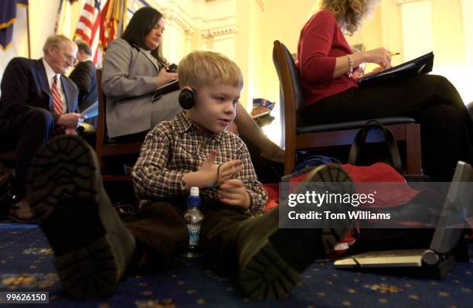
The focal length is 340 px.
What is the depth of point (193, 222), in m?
0.787
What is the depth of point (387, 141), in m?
1.117
